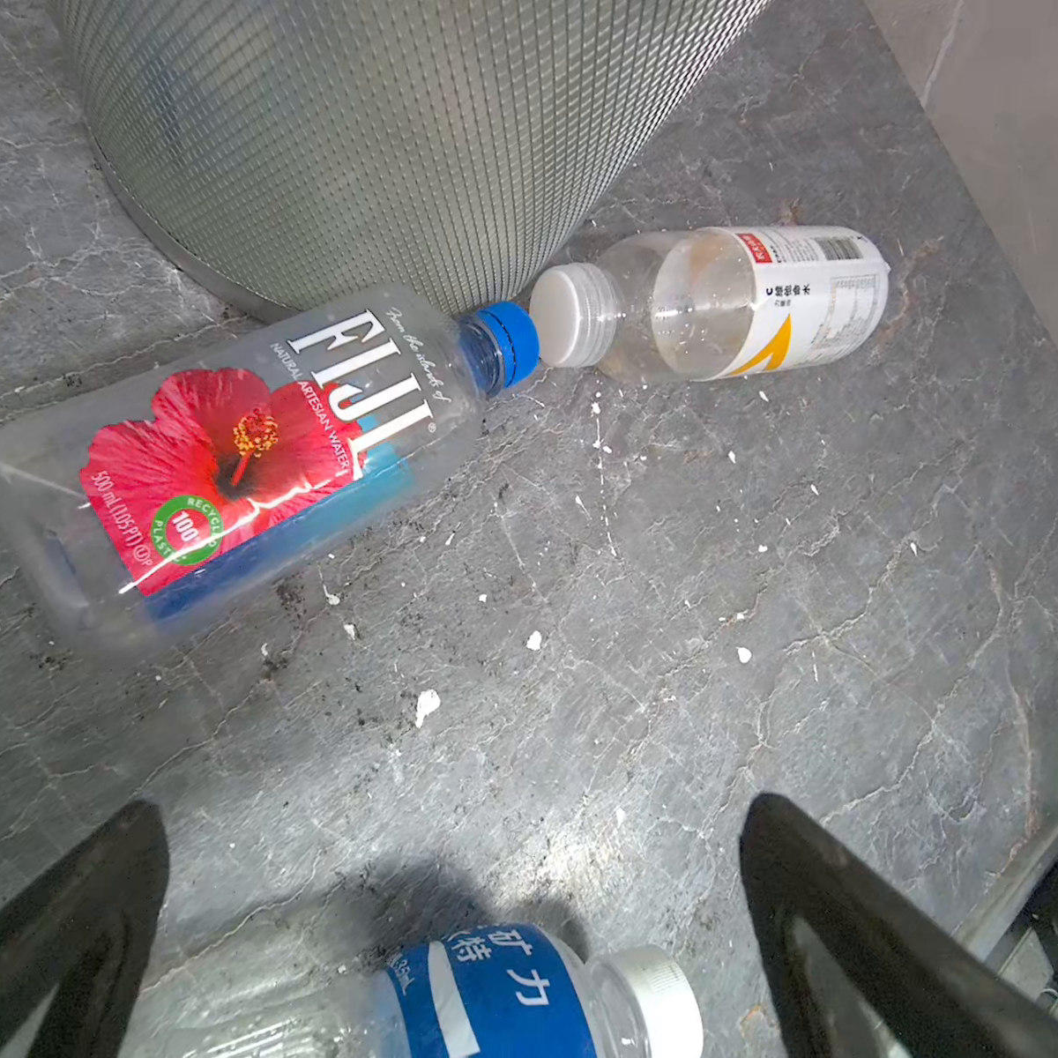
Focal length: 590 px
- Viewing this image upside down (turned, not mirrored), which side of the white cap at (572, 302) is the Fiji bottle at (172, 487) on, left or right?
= right
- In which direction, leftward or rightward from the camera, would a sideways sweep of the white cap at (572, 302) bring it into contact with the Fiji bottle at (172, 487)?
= leftward
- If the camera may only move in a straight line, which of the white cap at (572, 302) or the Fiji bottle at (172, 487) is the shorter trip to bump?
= the Fiji bottle
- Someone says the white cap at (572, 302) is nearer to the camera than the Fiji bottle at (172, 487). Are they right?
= no
